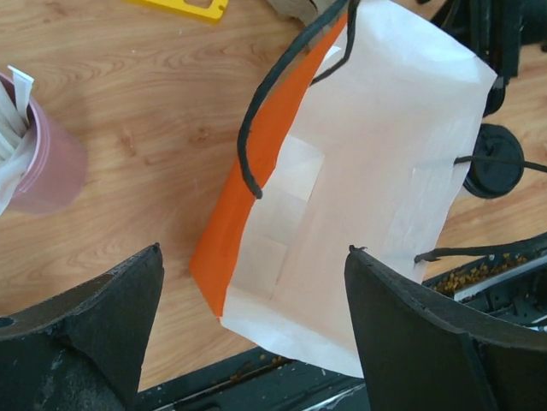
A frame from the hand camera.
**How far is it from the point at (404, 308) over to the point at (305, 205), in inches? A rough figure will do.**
16 in

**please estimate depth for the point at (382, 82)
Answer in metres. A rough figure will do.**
0.31 m

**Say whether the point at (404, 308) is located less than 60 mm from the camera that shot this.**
no

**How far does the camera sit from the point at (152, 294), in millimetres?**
131 mm

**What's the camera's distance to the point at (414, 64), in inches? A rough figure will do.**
11 in

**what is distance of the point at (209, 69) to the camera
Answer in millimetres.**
473 mm

